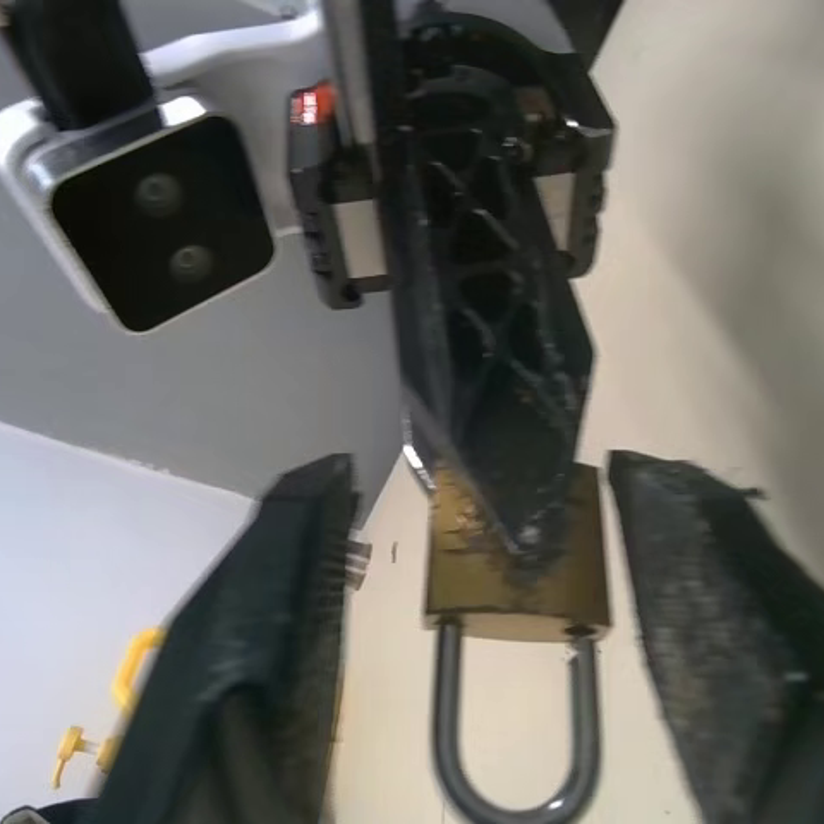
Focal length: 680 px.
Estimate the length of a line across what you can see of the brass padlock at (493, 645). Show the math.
True size ≈ 2.3 cm
Edges: (437, 646), (595, 644)
Apparent size = √((595 - 437)² + (646 - 644)²) = 158 px
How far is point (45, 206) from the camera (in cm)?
11.7
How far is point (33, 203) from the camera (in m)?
0.120
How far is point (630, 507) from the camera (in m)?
0.096
